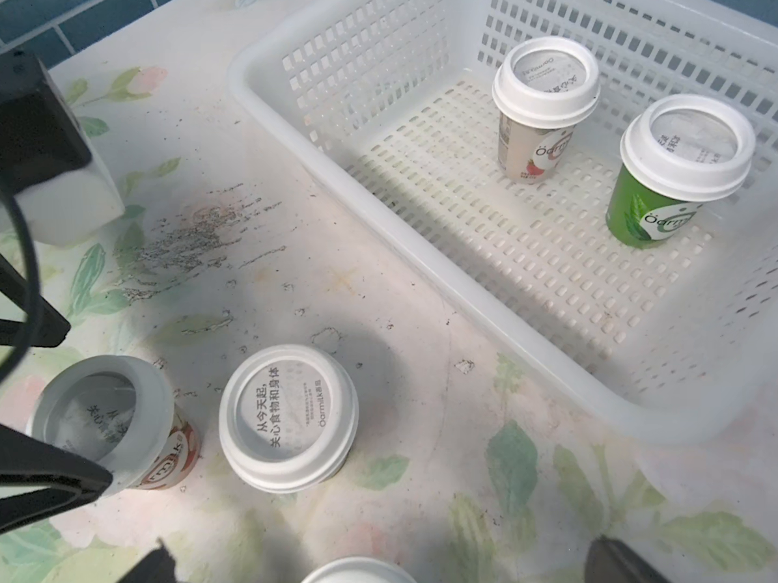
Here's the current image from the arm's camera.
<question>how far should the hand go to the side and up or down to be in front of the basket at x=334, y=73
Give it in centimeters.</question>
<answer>left 3, up 9</answer>
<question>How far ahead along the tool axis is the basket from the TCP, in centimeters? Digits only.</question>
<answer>31</answer>
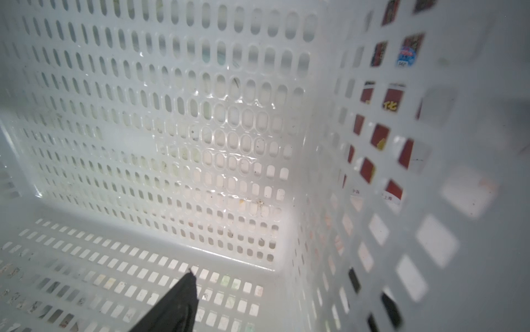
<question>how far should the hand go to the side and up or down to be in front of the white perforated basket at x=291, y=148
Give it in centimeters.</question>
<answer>right 2, up 3</answer>
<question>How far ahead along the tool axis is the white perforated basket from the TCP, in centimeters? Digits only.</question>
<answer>9</answer>
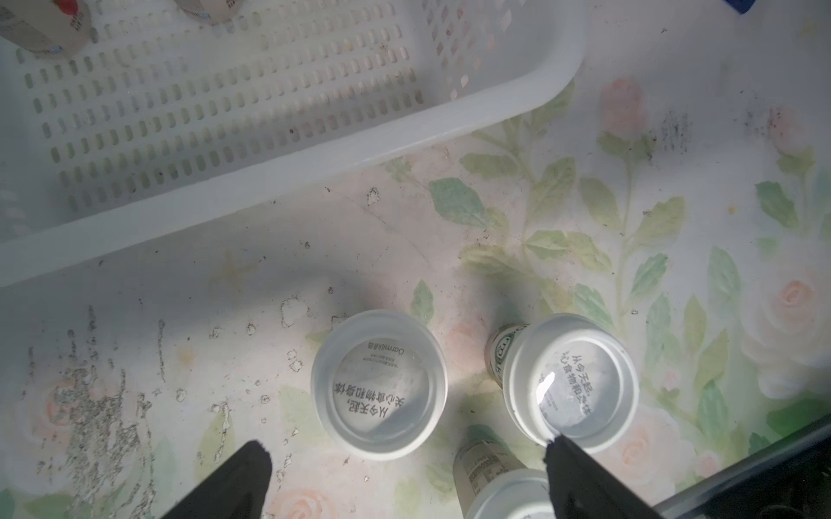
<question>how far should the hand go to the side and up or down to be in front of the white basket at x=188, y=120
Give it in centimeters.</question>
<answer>left 15, up 9</answer>
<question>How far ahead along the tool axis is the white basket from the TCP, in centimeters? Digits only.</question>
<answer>16</answer>
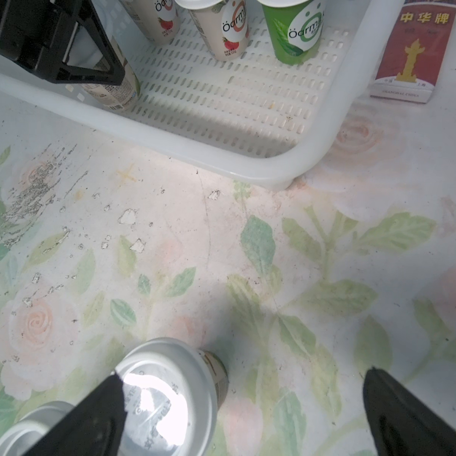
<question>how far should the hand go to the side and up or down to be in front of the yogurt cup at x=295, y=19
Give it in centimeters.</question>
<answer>right 5, up 14</answer>
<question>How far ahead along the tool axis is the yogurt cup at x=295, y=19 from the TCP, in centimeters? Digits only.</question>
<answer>21</answer>
